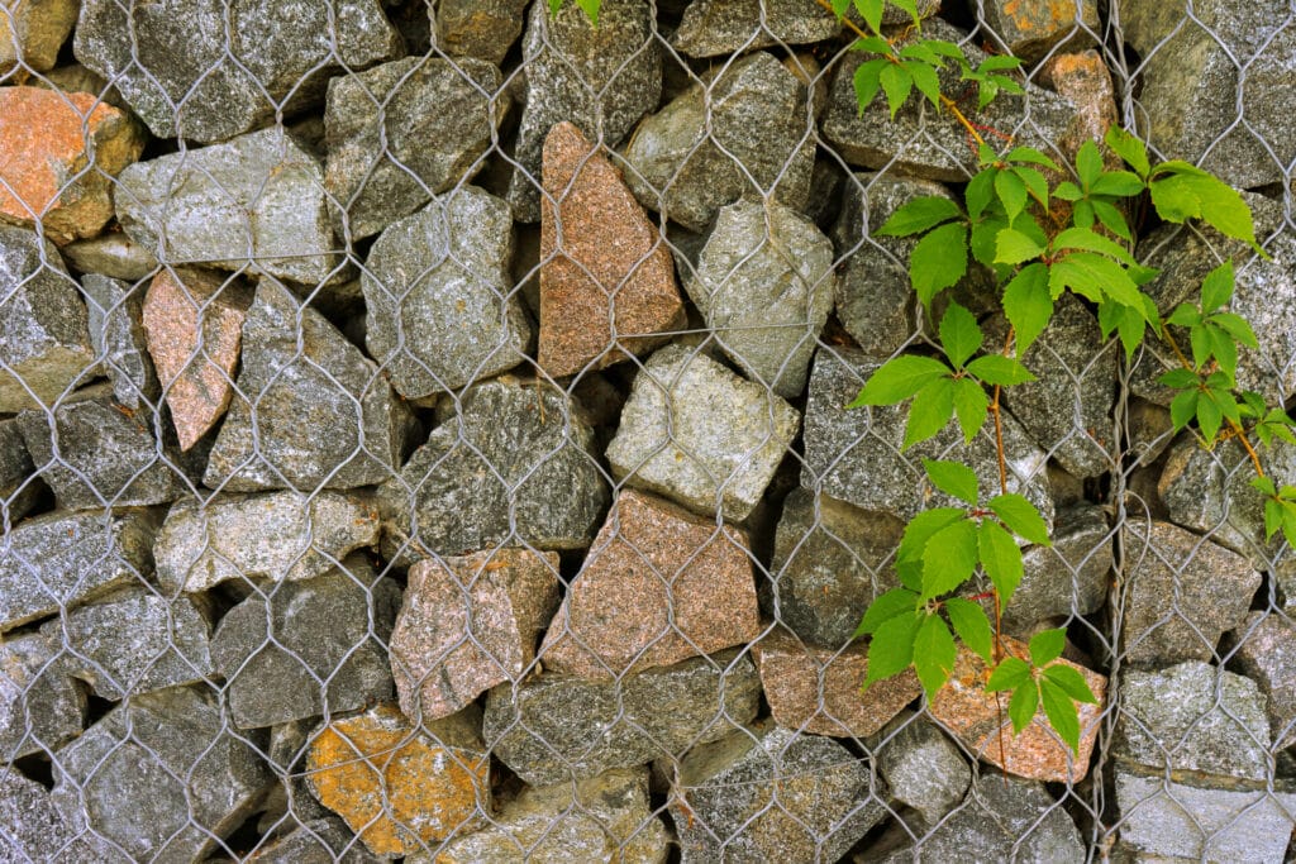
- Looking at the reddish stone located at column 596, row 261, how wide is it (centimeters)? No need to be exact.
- About 11 centimeters
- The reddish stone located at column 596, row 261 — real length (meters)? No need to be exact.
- About 0.21 meters
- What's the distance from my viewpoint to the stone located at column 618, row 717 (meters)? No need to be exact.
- About 1.07 meters
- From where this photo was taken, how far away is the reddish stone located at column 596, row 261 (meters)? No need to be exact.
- About 1.04 meters
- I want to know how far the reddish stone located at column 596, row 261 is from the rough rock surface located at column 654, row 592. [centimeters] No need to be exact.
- About 29 centimeters
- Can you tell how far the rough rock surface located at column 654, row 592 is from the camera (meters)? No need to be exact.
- About 1.06 meters
